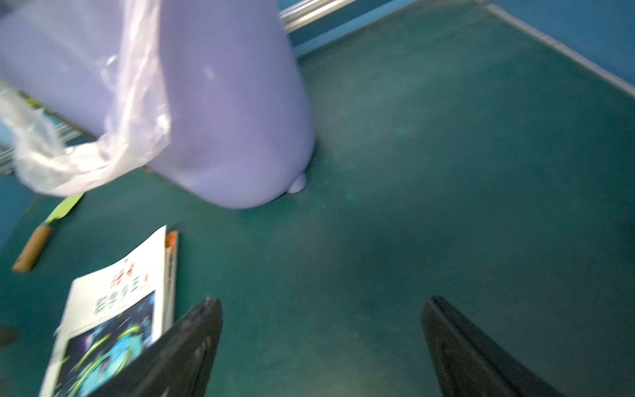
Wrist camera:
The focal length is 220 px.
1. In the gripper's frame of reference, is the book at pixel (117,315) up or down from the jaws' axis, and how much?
down by 19.8 cm
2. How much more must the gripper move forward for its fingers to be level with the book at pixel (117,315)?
14.1 cm
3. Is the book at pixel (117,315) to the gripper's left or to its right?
left
